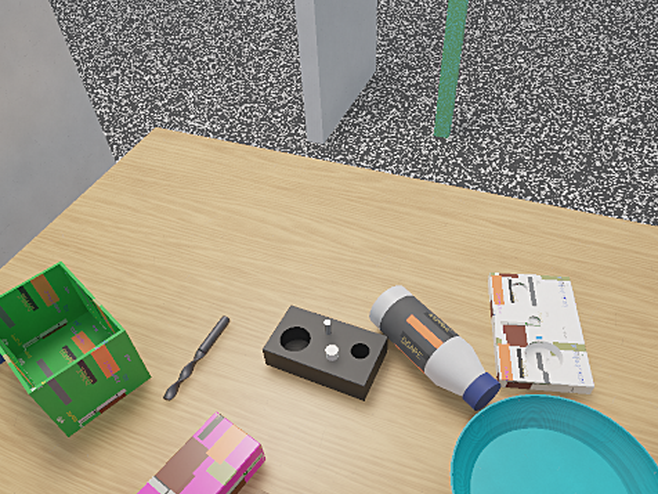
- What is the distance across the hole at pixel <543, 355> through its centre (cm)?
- 3.2 centimetres
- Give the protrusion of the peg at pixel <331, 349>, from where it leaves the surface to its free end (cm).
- 0.9 centimetres
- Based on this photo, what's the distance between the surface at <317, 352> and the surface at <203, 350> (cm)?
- 10.9 centimetres
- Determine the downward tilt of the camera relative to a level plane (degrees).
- 44 degrees
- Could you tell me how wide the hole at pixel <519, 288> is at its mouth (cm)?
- 1.6 centimetres
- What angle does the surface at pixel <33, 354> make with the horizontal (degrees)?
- 2 degrees
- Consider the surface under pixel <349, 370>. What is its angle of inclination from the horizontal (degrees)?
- 0 degrees
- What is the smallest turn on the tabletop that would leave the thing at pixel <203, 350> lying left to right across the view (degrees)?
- 65 degrees
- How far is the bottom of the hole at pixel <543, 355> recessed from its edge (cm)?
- 1.0 centimetres
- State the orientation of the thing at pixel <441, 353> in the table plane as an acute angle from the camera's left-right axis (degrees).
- 54 degrees
